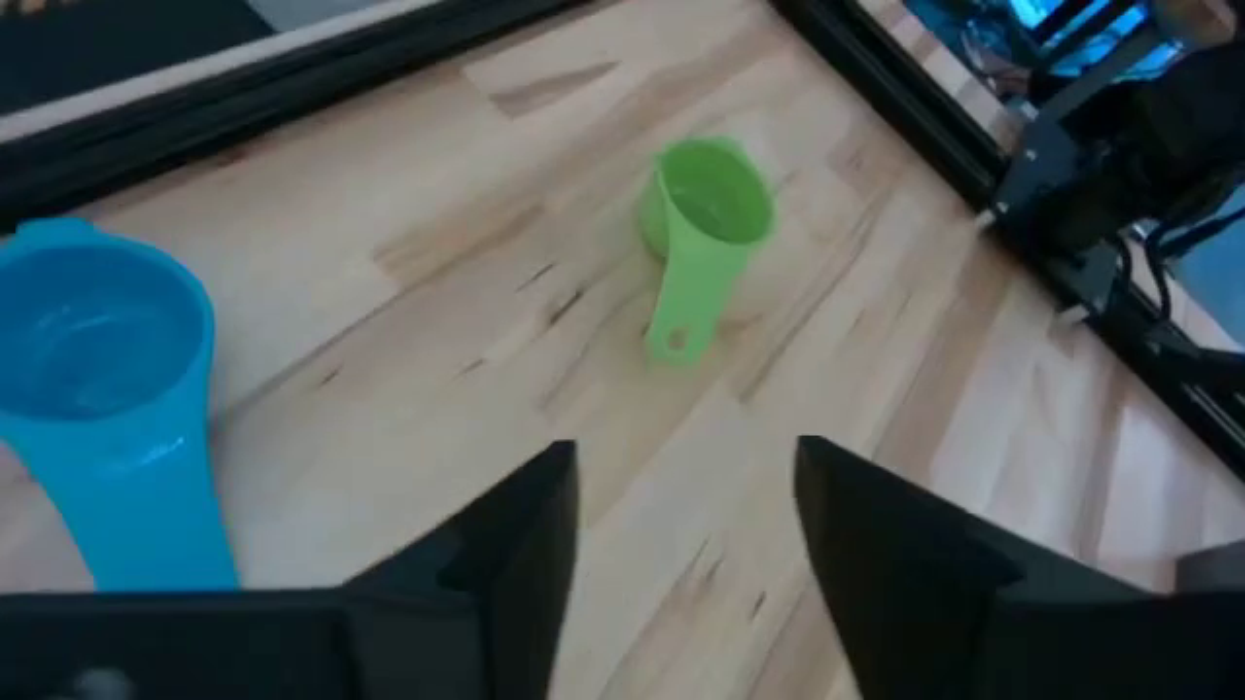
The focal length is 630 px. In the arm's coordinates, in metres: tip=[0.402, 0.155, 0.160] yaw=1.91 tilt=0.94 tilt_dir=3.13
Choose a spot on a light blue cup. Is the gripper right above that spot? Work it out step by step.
Light blue cup: pixel (106, 308)
Going straight down, the gripper lands at: (471, 599)
Offset right in the picture ≈ -0.139 m
Offset up in the picture ≈ 0.081 m
Picture right, in the arm's axes = (cos(yaw), sin(yaw)) = (cos(1.91), sin(1.91)) = (-0.333, 0.943)
Picture up, in the arm's axes = (-sin(yaw), cos(yaw)) = (-0.943, -0.333)
Move = offset right * picture right + offset up * picture up = -0.139 * (-0.333, 0.943) + 0.081 * (-0.943, -0.333) = (-0.030, -0.158) m
New position = tip + move = (0.402, 0.155) + (-0.030, -0.158) = (0.372, -0.003) m
Distance to move = sqrt((-0.030)^2 + (-0.158)^2) = 0.161 m
Lined up (within 0.02 m)? 0.161 >= 0.02, so no
